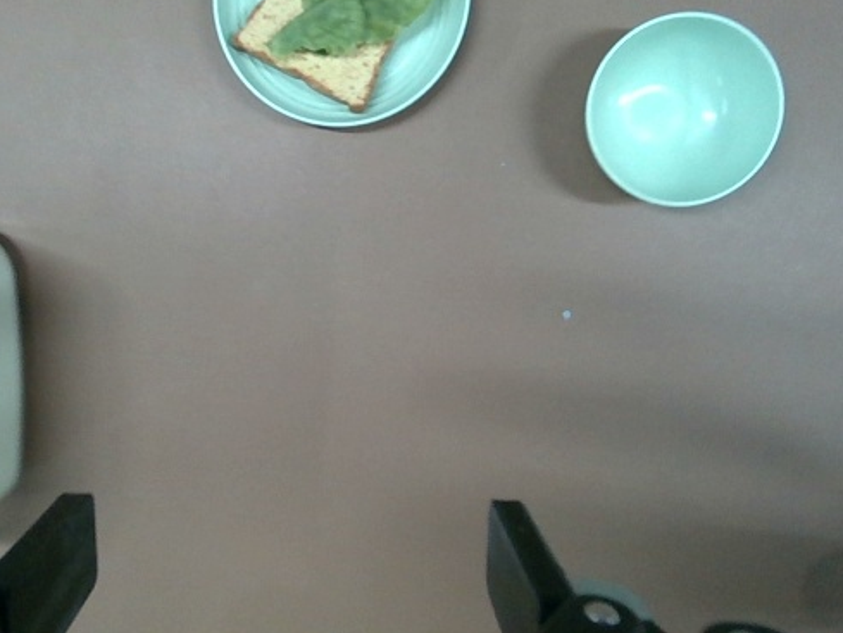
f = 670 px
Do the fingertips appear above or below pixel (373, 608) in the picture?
The fingertips appear above pixel (373, 608) in the picture.
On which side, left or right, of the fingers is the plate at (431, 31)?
It's right for the plate at (431, 31).
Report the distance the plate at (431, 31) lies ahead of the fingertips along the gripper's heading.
0.38 metres more.
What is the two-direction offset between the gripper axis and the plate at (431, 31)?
You'd move 0.09 metres right and 0.23 metres up.
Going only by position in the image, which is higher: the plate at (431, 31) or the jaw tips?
In the image, the plate at (431, 31) appears higher than the jaw tips.
